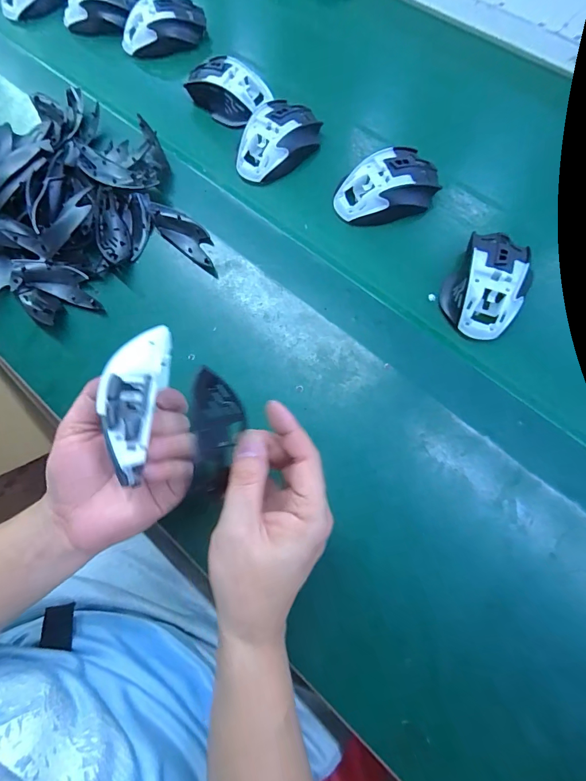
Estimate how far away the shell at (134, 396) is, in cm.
25.3
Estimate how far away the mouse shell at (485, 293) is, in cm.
36.8
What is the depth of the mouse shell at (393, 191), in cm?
40.8
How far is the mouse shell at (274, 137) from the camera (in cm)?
43.1
